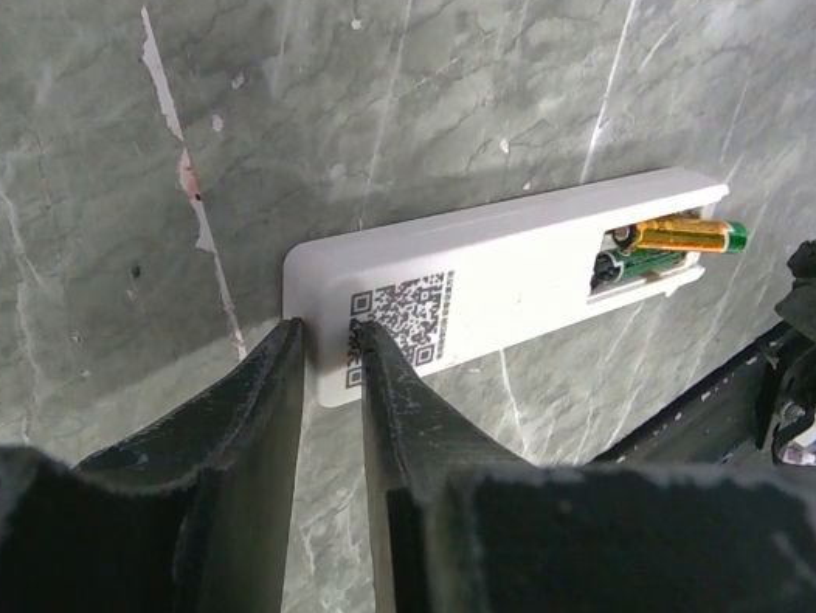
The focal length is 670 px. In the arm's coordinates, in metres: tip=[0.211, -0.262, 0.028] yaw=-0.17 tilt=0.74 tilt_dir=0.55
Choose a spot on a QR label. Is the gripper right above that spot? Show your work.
QR label: pixel (404, 306)
Where the gripper would land: (332, 335)
Offset right in the picture: about 0.016 m
Offset up in the picture: about 0.005 m
Picture right, in the arm's axes = (cos(yaw), sin(yaw)) = (cos(-0.17), sin(-0.17)) = (0.986, -0.169)
Picture up, in the arm's axes = (-sin(yaw), cos(yaw)) = (0.169, 0.986)
Move = offset right * picture right + offset up * picture up = 0.016 * (0.986, -0.169) + 0.005 * (0.169, 0.986) = (0.017, 0.002) m
New position = tip + move = (0.211, -0.262) + (0.017, 0.002) = (0.228, -0.260) m
Distance to move = sqrt(0.017^2 + 0.002^2) = 0.017 m
Lined up (within 0.02 m)? 0.017 < 0.02, so yes
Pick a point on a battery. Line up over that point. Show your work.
Battery: pixel (669, 233)
Where the gripper would land: (332, 335)
Offset right in the picture: about 0.117 m
Offset up in the picture: about 0.001 m
Picture right, in the arm's axes = (cos(yaw), sin(yaw)) = (cos(-0.17), sin(-0.17)) = (0.986, -0.169)
Picture up, in the arm's axes = (-sin(yaw), cos(yaw)) = (0.169, 0.986)
Move = offset right * picture right + offset up * picture up = 0.117 * (0.986, -0.169) + 0.001 * (0.169, 0.986) = (0.116, -0.019) m
New position = tip + move = (0.211, -0.262) + (0.116, -0.019) = (0.327, -0.281) m
Distance to move = sqrt(0.116^2 + (-0.019)^2) = 0.118 m
Already lined up (within 0.02 m)? 0.118 >= 0.02, so no
